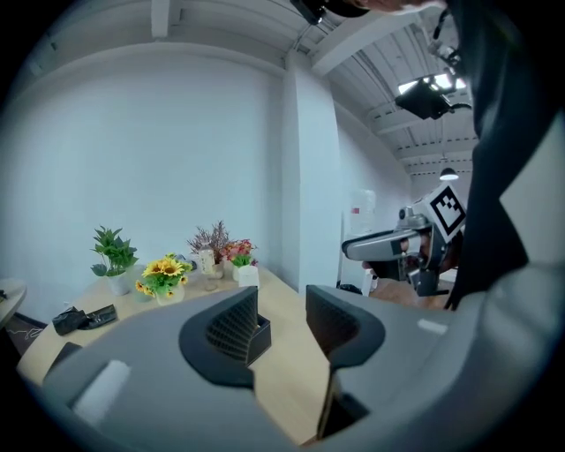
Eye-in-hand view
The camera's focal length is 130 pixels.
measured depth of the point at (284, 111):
1075 mm
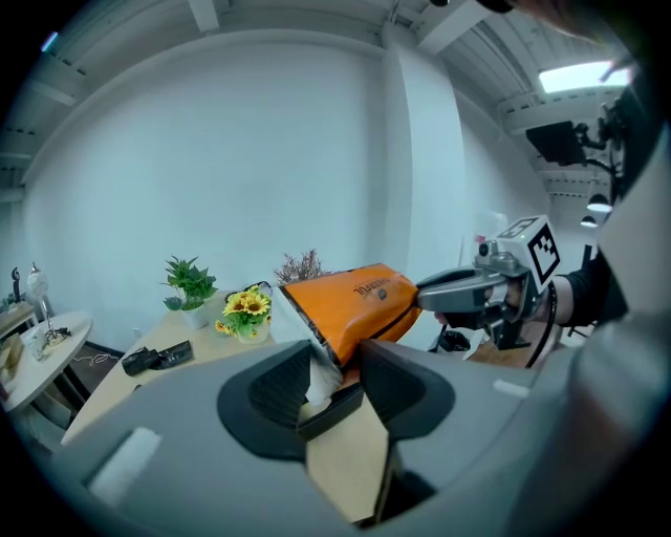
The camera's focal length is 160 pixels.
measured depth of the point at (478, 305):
132 mm
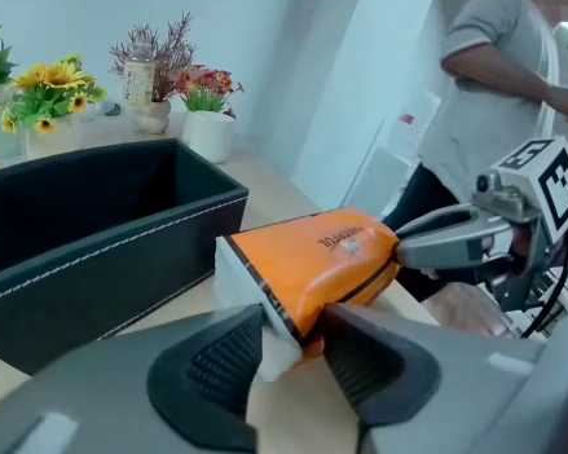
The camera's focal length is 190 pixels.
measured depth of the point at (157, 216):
108 mm
